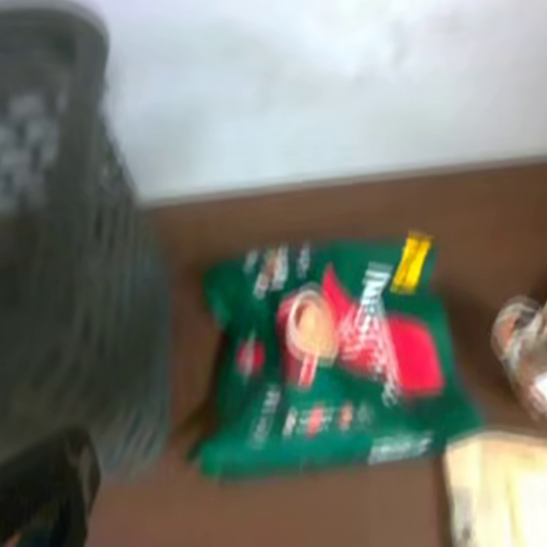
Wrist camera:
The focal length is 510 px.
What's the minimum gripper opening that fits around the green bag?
8.2 inches.
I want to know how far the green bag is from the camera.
15.0 inches.
